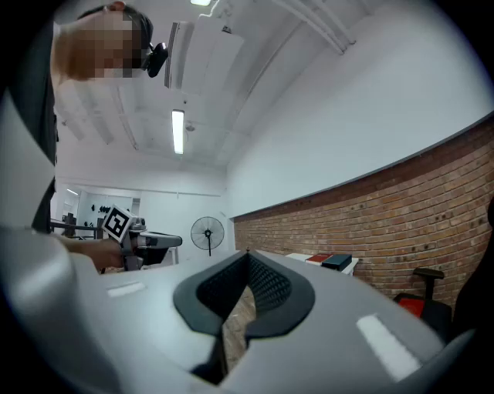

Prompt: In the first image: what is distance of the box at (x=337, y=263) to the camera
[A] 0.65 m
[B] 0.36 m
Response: A

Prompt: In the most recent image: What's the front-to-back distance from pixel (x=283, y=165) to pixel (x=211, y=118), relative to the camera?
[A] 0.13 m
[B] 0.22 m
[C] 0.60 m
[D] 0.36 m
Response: C

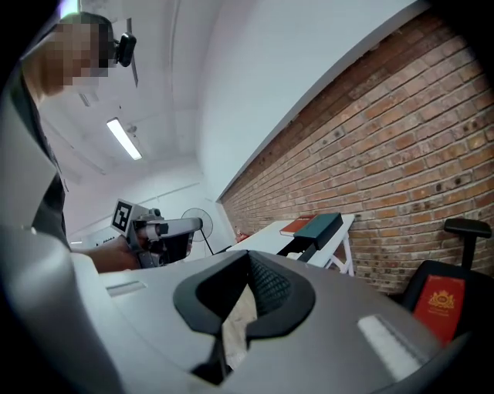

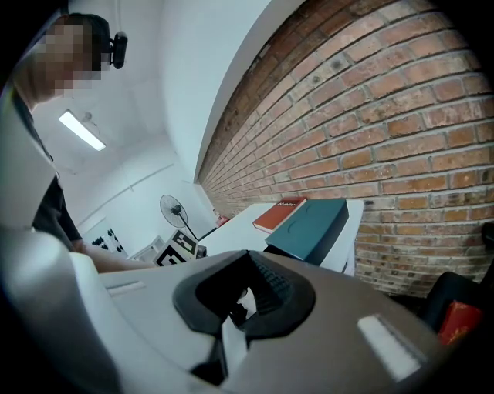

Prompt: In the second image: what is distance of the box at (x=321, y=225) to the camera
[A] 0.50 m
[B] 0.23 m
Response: A

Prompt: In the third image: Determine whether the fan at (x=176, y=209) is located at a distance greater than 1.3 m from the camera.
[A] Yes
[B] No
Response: A

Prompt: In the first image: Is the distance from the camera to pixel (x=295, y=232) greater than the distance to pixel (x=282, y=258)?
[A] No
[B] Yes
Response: B

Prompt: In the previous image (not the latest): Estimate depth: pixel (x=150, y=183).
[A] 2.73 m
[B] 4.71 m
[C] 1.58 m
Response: A

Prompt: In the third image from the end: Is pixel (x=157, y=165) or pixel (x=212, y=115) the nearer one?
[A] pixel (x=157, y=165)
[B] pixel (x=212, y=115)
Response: B

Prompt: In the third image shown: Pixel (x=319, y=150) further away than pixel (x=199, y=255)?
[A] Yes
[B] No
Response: A

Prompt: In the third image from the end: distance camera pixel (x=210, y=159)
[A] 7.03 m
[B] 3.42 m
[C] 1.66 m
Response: B

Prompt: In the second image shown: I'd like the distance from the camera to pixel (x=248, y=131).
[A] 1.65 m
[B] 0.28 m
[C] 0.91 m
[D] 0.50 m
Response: C

